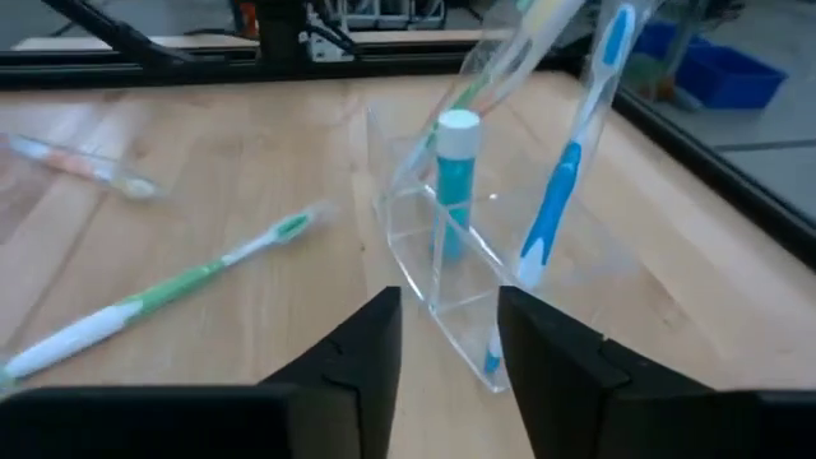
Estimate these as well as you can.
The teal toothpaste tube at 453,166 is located 13 cm from the end effector's fingertips.
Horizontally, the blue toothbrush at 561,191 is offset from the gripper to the right.
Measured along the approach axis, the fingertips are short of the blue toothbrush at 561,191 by 9 cm.
